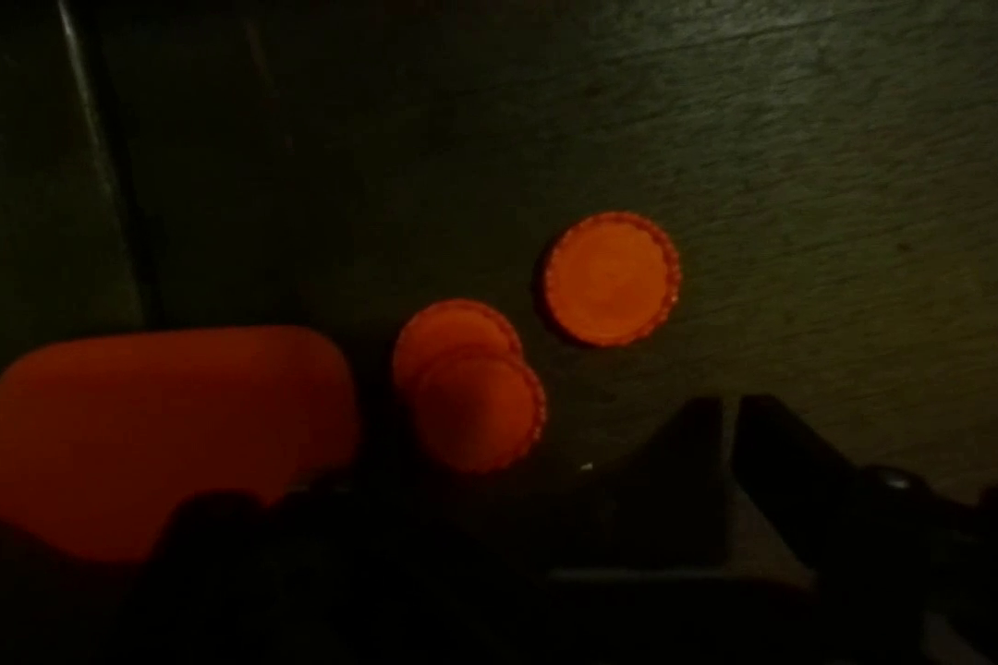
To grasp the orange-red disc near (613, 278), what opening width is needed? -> 3.3cm.
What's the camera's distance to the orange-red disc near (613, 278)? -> 15.6cm.
